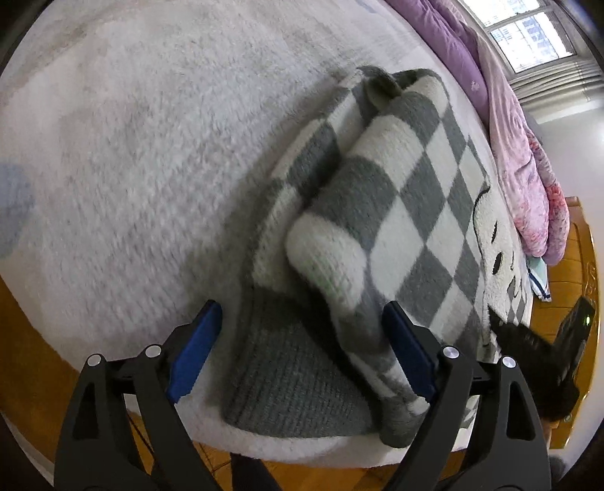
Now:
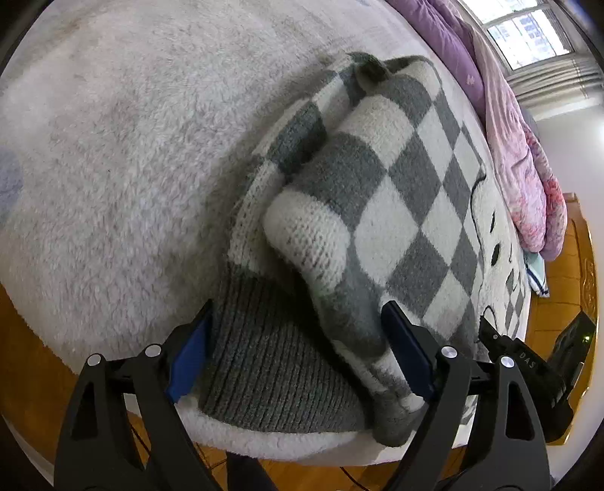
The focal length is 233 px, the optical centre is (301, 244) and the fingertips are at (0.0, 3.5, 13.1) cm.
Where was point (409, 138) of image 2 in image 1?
[418, 158]
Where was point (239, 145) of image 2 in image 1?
[255, 167]
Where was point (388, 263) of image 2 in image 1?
[396, 278]
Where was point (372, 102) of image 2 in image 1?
[384, 123]
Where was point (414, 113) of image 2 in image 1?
[424, 132]
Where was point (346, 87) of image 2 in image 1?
[358, 104]
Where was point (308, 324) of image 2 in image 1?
[325, 338]
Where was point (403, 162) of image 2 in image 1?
[412, 182]
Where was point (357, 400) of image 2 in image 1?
[366, 405]
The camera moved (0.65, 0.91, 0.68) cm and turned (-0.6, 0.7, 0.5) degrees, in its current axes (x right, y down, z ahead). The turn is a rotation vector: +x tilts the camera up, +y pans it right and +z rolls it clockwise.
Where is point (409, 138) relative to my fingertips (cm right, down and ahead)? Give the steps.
Match in image 1: (418, 158)
Lens distortion: too large to triangulate
Depth ≈ 12.4 cm
Right of the camera ≈ 6.7 cm
Down from the camera ≈ -6.6 cm
Offset = (right, down, depth) - fingertips = (6.7, -6.6, 12.4) - (0.0, 3.5, 13.1) = (6.7, -10.1, -0.7) cm
Between the fingers? no
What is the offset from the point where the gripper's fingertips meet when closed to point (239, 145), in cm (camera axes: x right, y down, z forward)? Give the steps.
Match in image 1: (255, 167)
Lens distortion: too large to triangulate
Depth ≈ 11.4 cm
Right of the camera ≈ -3.3 cm
Down from the camera ≈ -5.3 cm
Offset = (right, down, depth) - fingertips = (-3.3, -5.3, 11.4) - (0.0, 3.5, 13.1) = (-3.3, -8.8, -1.7) cm
Between the fingers? no
